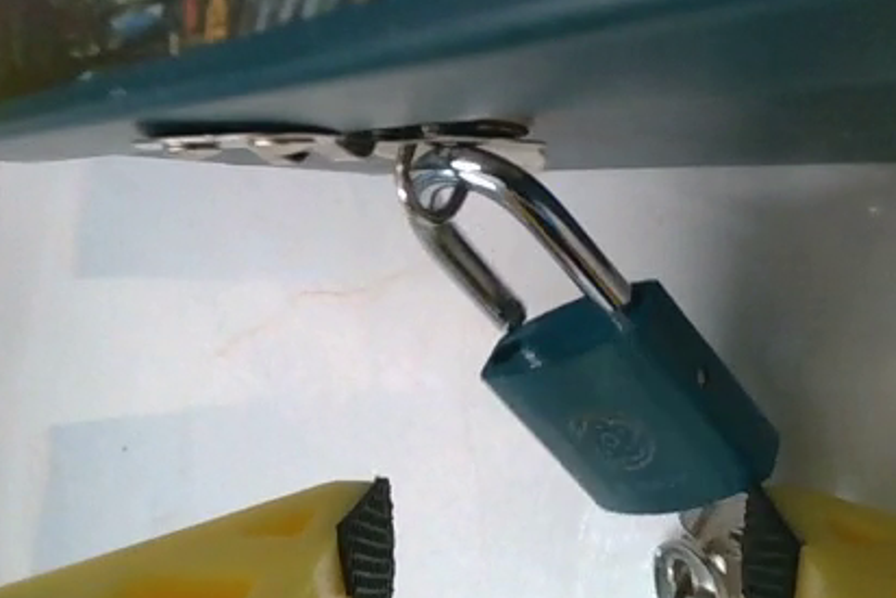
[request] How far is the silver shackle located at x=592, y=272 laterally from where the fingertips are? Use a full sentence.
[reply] The left/right gap between the gripper fingers and the silver shackle located at x=592, y=272 measures 0.1 in to the right.
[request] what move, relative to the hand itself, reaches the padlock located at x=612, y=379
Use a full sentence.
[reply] Seen from the gripper's frame, the fingertips reach the padlock located at x=612, y=379 by moving 0.2 in to the right, 0.7 in up and 0.2 in forward.
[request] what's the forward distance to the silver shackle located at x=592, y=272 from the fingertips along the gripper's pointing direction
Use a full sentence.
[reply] Only counting the approach direction, the silver shackle located at x=592, y=272 is forward of the fingertip plane by 0.3 in.
